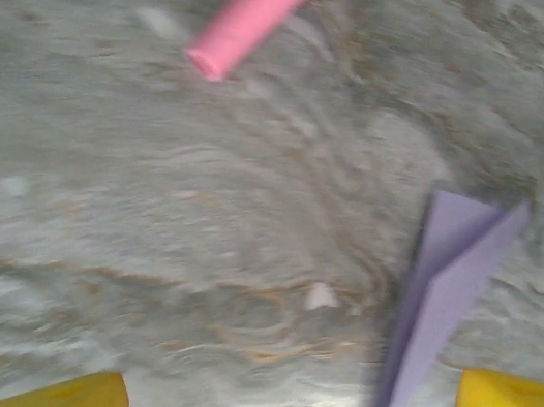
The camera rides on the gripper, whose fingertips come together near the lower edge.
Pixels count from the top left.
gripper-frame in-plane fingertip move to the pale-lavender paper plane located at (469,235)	right by 13.4 cm; down by 5.4 cm
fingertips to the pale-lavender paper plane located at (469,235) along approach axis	20.7 cm
